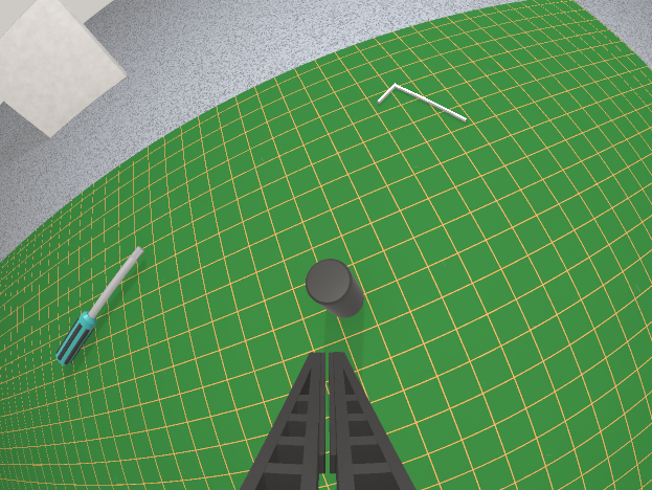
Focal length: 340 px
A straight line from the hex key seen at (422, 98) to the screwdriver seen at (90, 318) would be 0.329 meters long.
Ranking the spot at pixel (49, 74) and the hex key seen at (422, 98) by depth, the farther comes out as the spot at pixel (49, 74).
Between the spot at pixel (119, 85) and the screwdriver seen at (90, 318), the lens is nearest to the screwdriver seen at (90, 318).
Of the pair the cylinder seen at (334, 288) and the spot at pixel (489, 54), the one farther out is the spot at pixel (489, 54).
